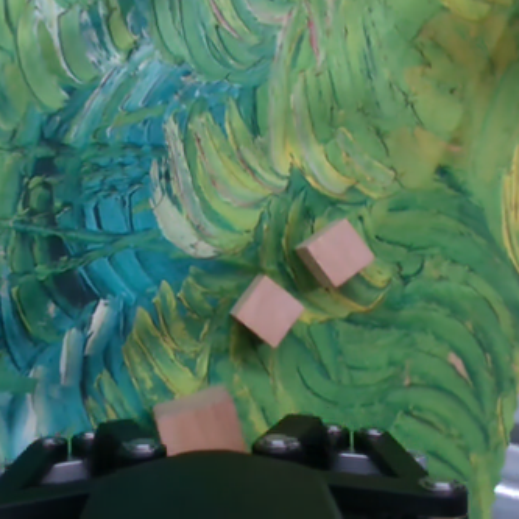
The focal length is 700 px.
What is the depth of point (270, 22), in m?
0.295
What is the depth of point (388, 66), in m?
0.299
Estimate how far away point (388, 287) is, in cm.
29.6
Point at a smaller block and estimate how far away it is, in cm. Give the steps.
Pixel: (267, 309)
Opposite edges: (245, 293), (290, 327)
Size in pixels = √((290 - 245)² + (327 - 293)²) = 56 px
True size ≈ 2.2 cm
Distance = focal length × true size / size in pixels = 700 × 2.2 / 56 = 27.5 cm
